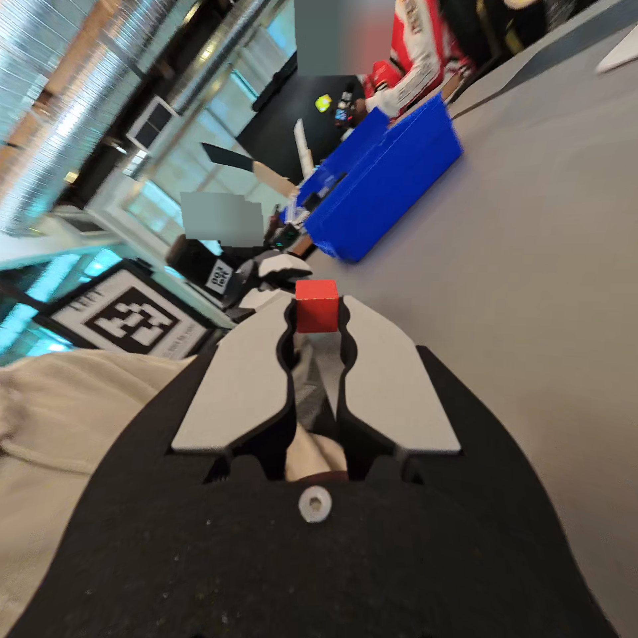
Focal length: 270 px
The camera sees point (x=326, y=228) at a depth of 17.9 inches.
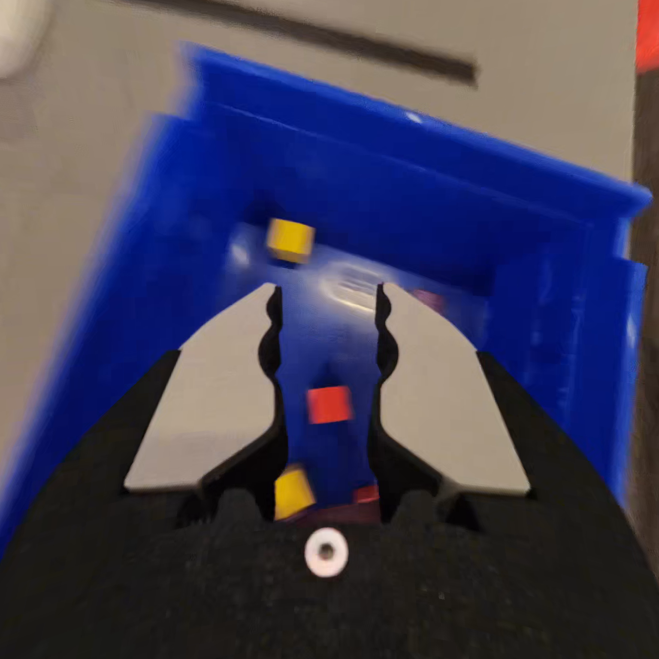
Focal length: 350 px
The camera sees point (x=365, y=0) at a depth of 10.6 inches.
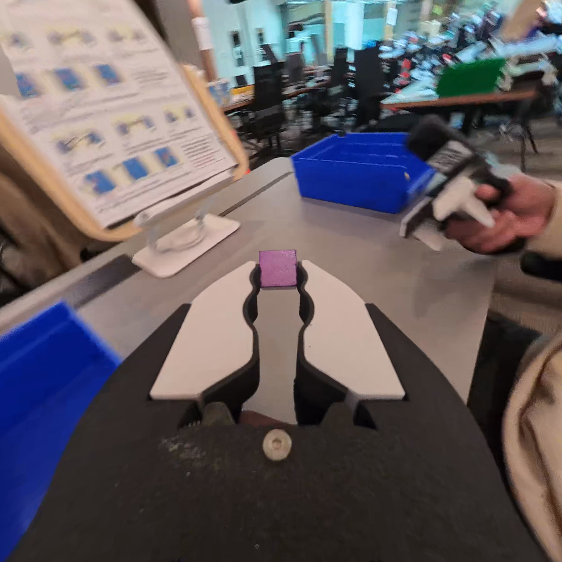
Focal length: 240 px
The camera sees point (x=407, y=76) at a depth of 172.0 inches.
